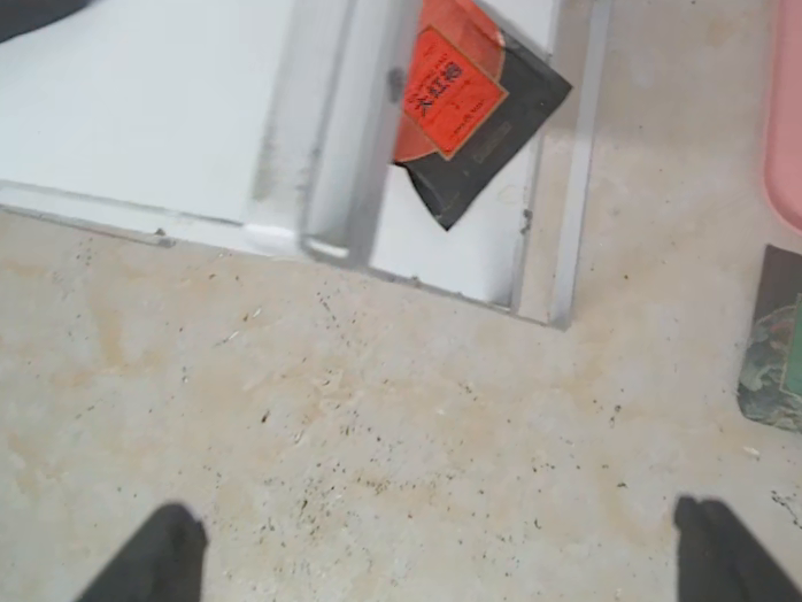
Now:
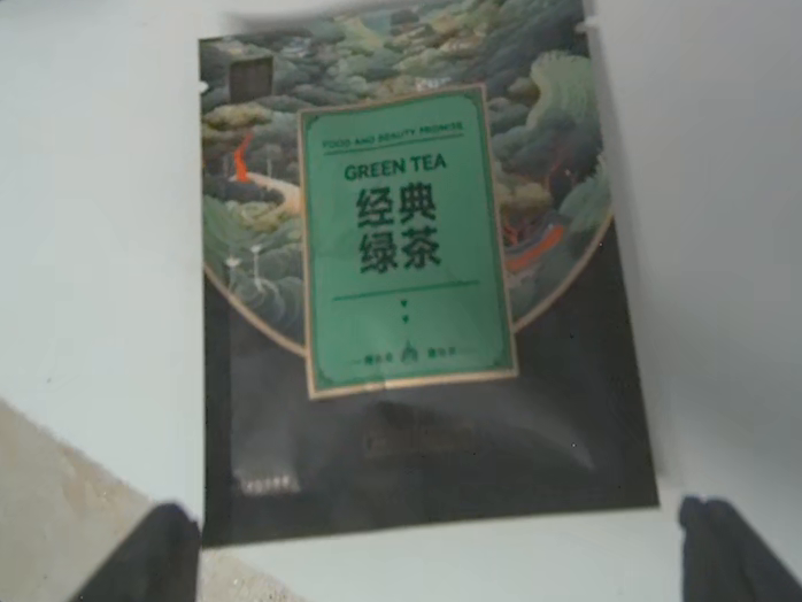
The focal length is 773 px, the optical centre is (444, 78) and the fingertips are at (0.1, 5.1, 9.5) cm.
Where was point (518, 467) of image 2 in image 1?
[12, 12]
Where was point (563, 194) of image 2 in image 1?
out of view
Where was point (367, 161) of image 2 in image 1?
out of view
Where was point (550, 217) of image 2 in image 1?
out of view
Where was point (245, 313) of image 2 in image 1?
out of view
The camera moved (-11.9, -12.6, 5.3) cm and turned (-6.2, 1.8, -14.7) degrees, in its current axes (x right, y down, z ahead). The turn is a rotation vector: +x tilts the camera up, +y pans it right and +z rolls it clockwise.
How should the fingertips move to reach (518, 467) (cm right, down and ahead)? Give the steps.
Match in image 1: (12, 12)
Lens distortion: small
Without the rotation = (12, 12) rotated by (6.2, -1.8, 14.7) degrees = (13, -191)
Disparity in y = -191 - 467 = -658 px
Pixels from centre = -191 - 78 = -269 px
Depth = (focal length × move down - pixels from centre × move ahead) / disparity = (773 × (-12.6) - (-269) × 5.3) / (-658) = (-9739.8 - (-1425.7)) / (-658) = -8314.1 / (-658) = 12.6 cm
Right of the camera ≈ 1.2 cm
Down from the camera ≈ 5.9 cm
Offset = (right, down, depth) - fingertips = (1.2, 5.9, 12.6) - (0.1, 5.1, 9.5) = (1.1, 0.8, 3.1) cm
Between the fingers? no
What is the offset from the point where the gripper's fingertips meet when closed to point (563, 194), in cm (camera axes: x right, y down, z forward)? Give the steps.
Match in image 1: out of view, so can't triangulate
Estimated depth ≈ 14.6 cm
Right of the camera ≈ 2.3 cm
Down from the camera ≈ 2.0 cm
Offset = (right, down, depth) - fingertips = (2.3, 2.0, 14.6) - (0.1, 5.1, 9.5) = (2.2, -3.1, 5.1) cm
Between the fingers? no
